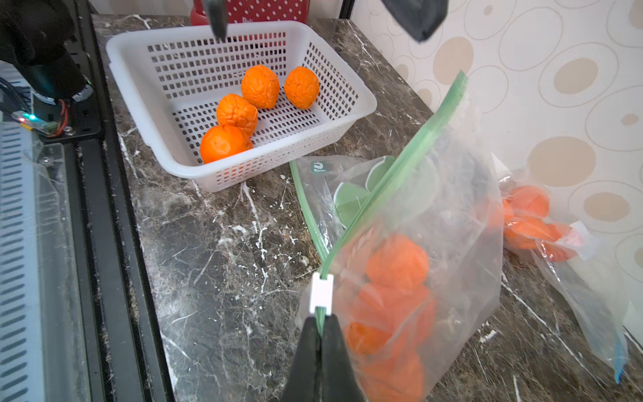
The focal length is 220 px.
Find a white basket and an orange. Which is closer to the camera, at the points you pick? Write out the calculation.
White basket: at (175, 69), depth ≈ 37.9 cm
Orange: at (302, 82), depth ≈ 44.0 cm
Depths: 37.9 < 44.0
Closer: white basket
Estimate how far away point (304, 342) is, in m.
0.076
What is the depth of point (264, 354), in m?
0.273
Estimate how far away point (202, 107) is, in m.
0.427
